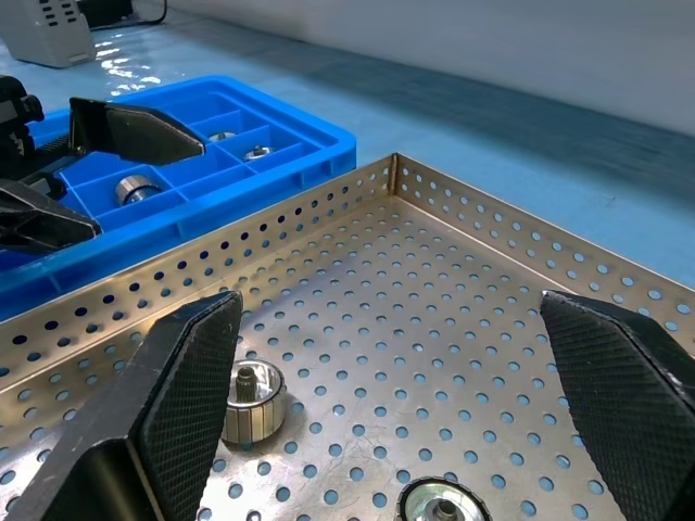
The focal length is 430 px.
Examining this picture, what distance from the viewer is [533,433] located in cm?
20.4

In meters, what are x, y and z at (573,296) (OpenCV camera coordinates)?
(0.049, 0.007, 0.091)

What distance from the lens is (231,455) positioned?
0.649 ft

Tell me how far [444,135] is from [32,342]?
0.394 m

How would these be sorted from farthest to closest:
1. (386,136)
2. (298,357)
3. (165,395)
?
(386,136)
(298,357)
(165,395)

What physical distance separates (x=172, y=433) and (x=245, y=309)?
208mm

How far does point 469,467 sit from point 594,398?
13.2 cm

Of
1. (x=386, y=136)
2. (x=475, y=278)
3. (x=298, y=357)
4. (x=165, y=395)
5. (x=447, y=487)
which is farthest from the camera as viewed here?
(x=386, y=136)

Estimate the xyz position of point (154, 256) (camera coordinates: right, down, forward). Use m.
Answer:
(-0.110, -0.004, 0.244)

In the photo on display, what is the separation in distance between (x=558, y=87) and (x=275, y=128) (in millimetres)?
350

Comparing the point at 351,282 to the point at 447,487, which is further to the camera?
the point at 351,282

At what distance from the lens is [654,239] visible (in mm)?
309

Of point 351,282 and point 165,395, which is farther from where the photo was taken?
point 351,282

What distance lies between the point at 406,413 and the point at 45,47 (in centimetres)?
77.3

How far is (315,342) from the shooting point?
0.247 m

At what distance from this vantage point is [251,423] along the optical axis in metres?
0.189

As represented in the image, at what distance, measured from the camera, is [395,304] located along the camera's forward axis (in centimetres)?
27.0

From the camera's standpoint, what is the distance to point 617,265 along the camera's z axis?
0.254 m

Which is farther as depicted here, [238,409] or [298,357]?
[298,357]

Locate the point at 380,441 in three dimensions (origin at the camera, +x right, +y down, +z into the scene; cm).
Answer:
(1.6, 8.4, 20.2)

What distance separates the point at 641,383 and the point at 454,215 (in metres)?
0.268

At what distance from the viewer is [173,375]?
64 mm

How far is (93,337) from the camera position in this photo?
24.1cm
